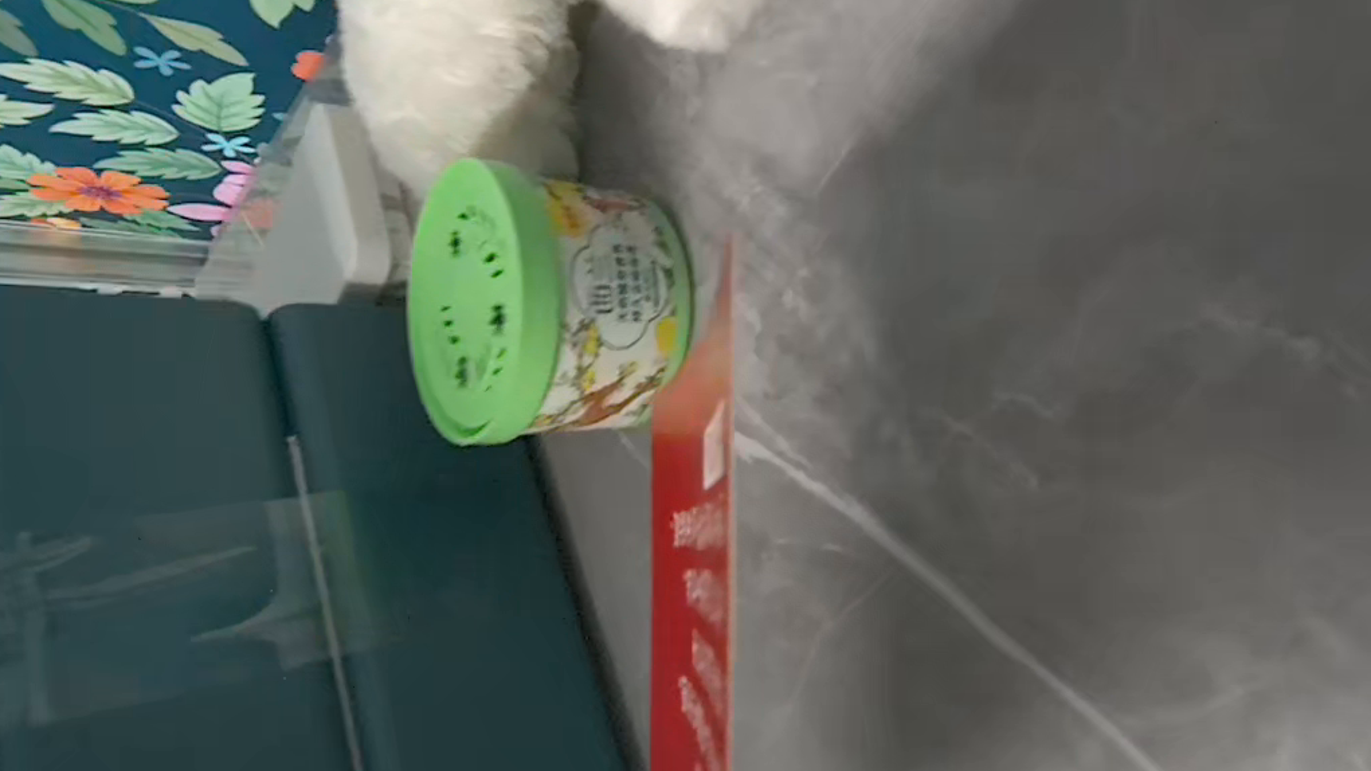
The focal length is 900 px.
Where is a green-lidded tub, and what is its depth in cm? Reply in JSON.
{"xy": [545, 274], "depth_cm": 21.1}
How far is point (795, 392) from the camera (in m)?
0.210
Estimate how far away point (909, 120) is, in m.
0.182
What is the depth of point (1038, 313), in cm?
16.3
